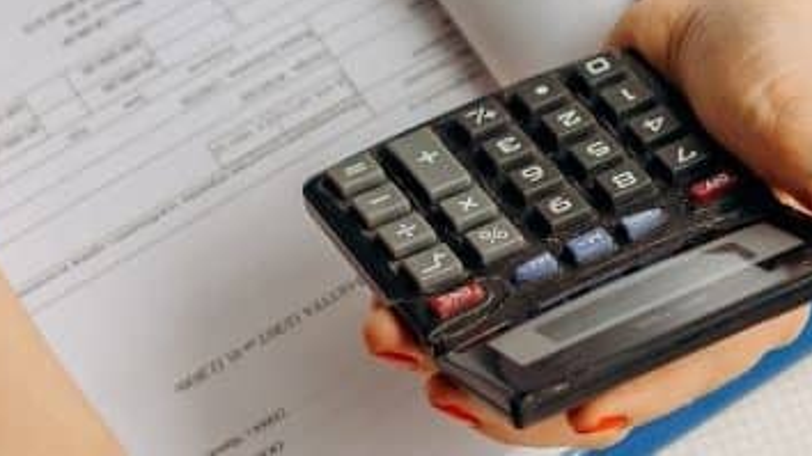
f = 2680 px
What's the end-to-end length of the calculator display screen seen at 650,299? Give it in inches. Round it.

3 in

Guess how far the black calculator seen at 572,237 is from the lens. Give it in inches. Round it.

24 in

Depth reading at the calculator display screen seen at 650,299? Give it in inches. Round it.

23 in

